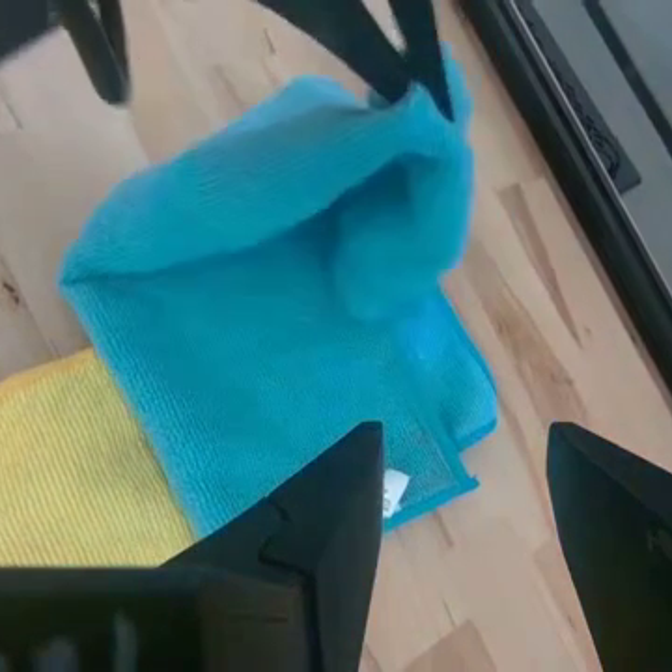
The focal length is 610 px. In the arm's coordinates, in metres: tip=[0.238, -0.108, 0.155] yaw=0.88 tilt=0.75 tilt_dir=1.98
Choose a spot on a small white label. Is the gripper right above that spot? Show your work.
Small white label: at (396, 490)
Where the gripper would land: (278, 488)
Error right in the picture ≈ 0.050 m
Error up in the picture ≈ 0.000 m
Picture right, in the arm's axes = (cos(yaw), sin(yaw)) = (cos(0.88), sin(0.88)) = (0.637, 0.771)
Picture up, in the arm's axes = (-sin(yaw), cos(yaw)) = (-0.771, 0.637)
Move = error right · picture right + error up · picture up = 0.050 · (0.637, 0.771) + 0.000 · (-0.771, 0.637) = (0.032, 0.039) m
New position = tip + move = (0.238, -0.108) + (0.032, 0.039) = (0.270, -0.069) m
Distance to move = √(0.032² + 0.039²) = 0.050 m
Lined up (within 0.02 m)? 0.050 ≥ 0.02, so no
